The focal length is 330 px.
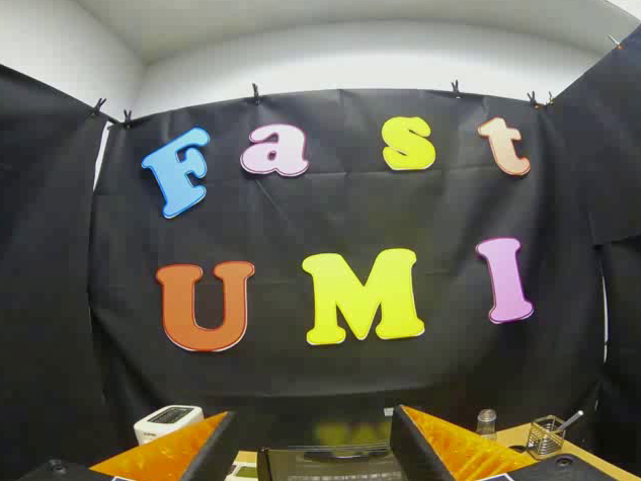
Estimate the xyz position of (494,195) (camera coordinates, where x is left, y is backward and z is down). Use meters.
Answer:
(-0.586, -0.977, -0.185)

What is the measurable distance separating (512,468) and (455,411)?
3.032ft

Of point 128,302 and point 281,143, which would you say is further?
point 281,143

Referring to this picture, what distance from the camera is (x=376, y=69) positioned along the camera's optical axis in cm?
148.5

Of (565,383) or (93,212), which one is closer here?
(565,383)

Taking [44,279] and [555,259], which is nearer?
[44,279]

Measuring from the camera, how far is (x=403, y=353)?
2.785 feet

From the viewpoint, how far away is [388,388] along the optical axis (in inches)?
32.10

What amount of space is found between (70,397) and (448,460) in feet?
3.51

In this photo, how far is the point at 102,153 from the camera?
103.6 centimetres

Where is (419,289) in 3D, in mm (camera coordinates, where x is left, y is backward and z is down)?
(-293, -911, 158)

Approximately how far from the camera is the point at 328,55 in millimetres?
1616

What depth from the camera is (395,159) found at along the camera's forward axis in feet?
3.36

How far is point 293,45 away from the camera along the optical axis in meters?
1.72

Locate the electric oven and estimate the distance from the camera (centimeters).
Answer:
(336,477), 43.8 centimeters

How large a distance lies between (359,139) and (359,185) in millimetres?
203

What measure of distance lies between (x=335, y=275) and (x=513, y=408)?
757mm

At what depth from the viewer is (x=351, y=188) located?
3.308 feet
